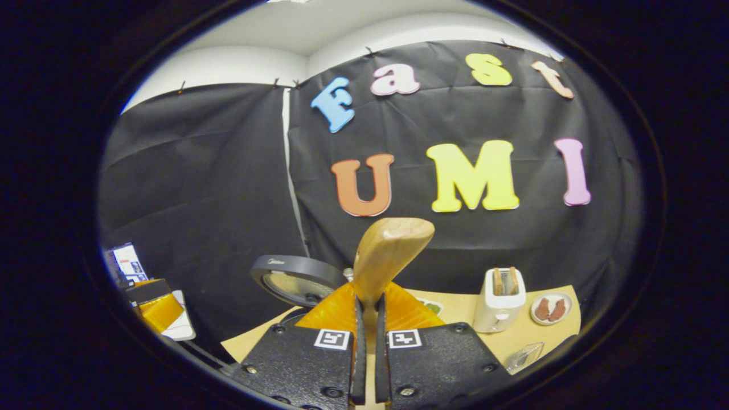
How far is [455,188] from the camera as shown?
0.675 metres

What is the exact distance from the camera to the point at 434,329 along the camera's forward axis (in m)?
0.063

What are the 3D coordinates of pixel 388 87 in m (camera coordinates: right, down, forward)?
(0.112, -0.679, 0.716)

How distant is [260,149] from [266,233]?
1.766ft

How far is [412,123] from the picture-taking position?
71.1cm

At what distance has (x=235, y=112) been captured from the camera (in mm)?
778

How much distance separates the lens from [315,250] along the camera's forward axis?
103.2cm

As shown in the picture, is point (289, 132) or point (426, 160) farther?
point (289, 132)

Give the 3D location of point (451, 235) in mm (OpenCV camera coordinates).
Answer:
(350, 125, 691)

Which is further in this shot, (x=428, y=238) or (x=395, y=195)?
(x=395, y=195)

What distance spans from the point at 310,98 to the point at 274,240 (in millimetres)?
986

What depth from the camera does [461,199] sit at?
2.183 ft

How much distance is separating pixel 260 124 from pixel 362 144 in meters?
0.637

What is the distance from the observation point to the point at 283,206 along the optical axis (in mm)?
984

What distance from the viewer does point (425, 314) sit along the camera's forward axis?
0.086m

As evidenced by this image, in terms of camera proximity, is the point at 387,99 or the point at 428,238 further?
the point at 387,99

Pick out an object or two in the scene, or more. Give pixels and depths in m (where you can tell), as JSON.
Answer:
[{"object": "white toaster", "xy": [500, 299], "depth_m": 0.337}, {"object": "small plate", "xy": [549, 309]}]

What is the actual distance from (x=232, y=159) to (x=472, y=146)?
4.054 feet
